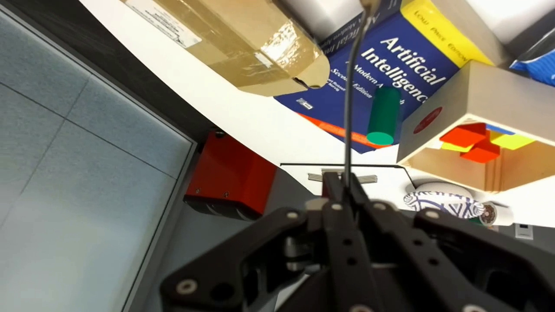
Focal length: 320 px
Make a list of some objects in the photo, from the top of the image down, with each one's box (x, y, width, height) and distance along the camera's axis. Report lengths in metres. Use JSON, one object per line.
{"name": "brown cardboard box", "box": [121, 0, 209, 96], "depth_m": 0.325}
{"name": "blue textbook", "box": [276, 0, 216, 153], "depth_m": 0.306}
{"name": "open beige box", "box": [397, 61, 158, 132], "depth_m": 0.285}
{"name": "green cylinder", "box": [367, 87, 34, 58], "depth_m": 0.346}
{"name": "red block", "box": [440, 123, 49, 24], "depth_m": 0.304}
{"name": "yellow block", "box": [490, 131, 45, 19], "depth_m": 0.341}
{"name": "red block", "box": [460, 138, 40, 25], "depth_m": 0.370}
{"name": "white patterned pouch", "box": [404, 191, 81, 27], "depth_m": 0.640}
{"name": "white spool", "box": [480, 202, 34, 24], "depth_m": 0.638}

